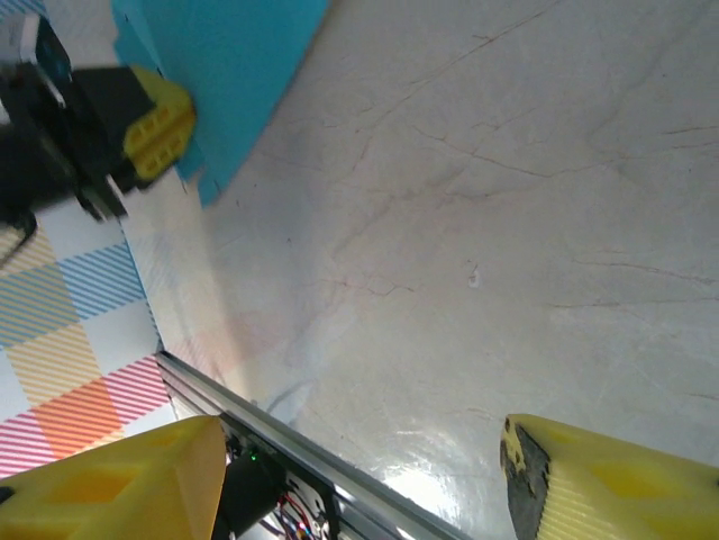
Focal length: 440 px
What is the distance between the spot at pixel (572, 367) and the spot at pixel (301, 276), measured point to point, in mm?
173
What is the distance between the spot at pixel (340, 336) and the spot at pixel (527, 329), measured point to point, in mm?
131
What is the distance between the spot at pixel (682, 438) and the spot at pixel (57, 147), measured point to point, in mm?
328
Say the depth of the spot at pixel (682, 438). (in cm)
15.0
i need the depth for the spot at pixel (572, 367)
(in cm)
17.1
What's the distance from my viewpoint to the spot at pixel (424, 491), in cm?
27.3
